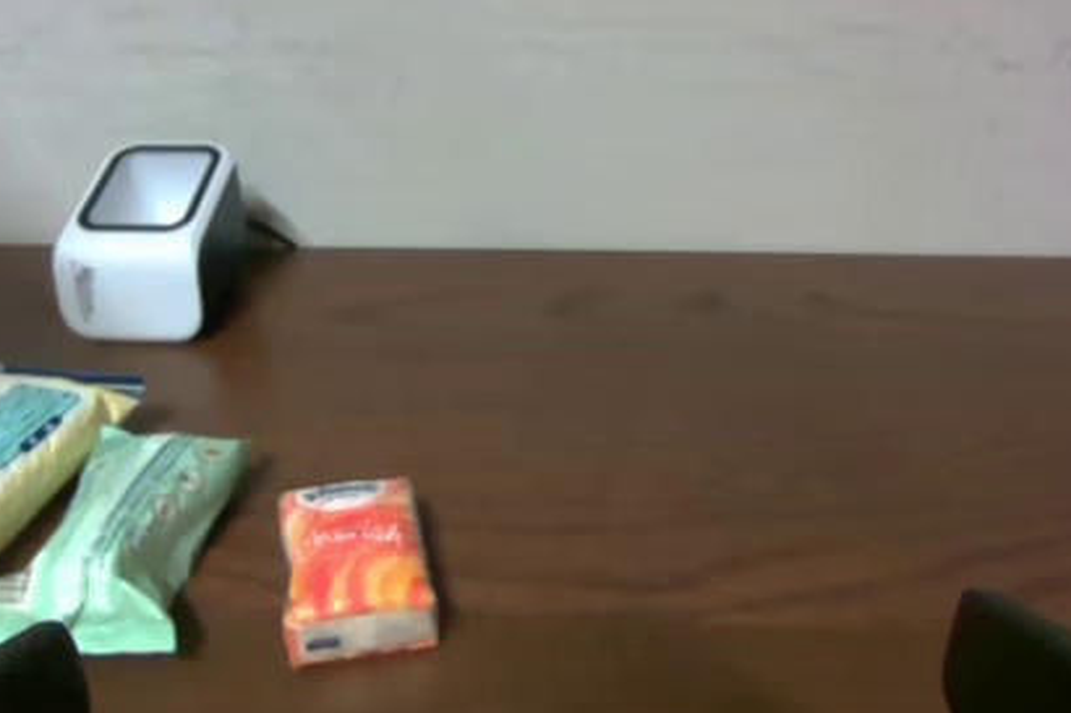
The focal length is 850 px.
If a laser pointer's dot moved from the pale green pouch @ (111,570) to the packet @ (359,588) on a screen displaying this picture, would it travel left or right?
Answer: right
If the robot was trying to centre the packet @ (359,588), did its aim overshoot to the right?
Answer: yes
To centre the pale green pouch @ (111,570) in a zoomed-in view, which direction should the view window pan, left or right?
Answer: left
